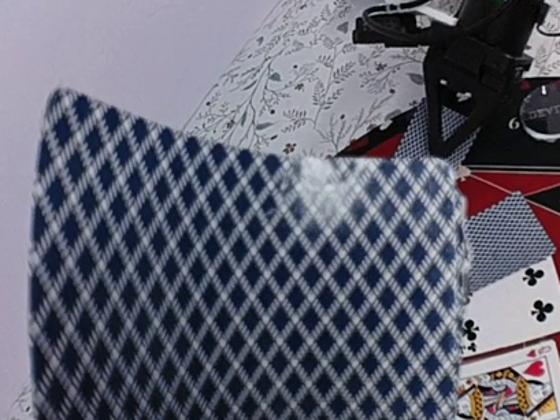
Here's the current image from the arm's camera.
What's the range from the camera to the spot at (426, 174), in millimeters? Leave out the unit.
63
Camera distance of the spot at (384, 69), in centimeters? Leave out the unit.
50.8
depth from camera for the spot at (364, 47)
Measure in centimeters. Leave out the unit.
55.3
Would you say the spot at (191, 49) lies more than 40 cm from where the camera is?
yes
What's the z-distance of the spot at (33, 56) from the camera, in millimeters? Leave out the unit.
505
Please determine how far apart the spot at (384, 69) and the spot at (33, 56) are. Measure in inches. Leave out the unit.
16.9
